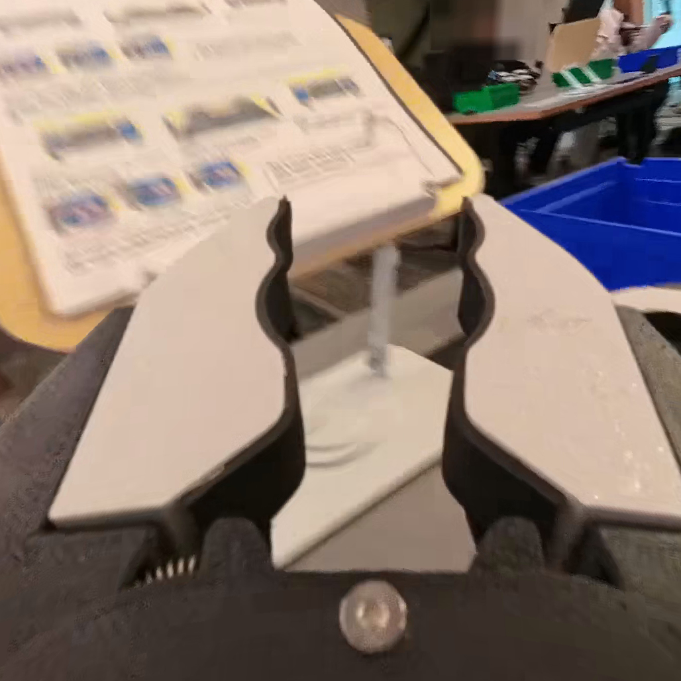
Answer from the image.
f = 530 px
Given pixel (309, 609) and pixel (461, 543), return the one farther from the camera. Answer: Pixel (461, 543).
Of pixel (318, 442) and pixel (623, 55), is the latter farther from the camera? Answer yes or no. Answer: Yes.
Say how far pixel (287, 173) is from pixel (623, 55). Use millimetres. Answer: 3377 mm.
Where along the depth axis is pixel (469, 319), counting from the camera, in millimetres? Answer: 103 mm.
